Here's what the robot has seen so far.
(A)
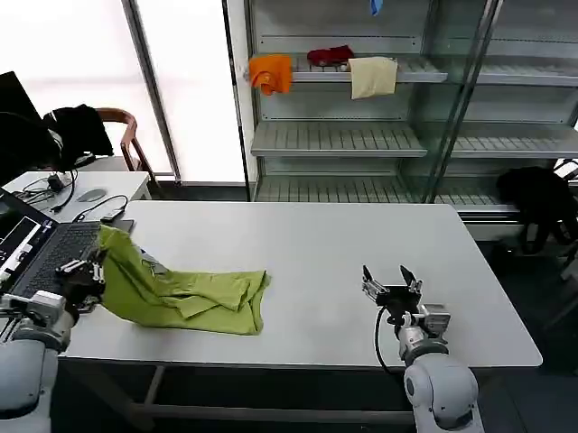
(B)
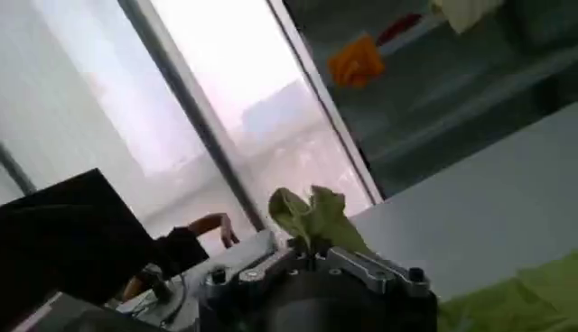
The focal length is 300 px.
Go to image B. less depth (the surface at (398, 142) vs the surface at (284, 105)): The surface at (398, 142)
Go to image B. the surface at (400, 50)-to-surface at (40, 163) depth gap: 0.47 metres
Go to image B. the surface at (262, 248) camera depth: 0.77 metres
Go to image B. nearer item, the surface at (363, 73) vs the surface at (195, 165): The surface at (363, 73)
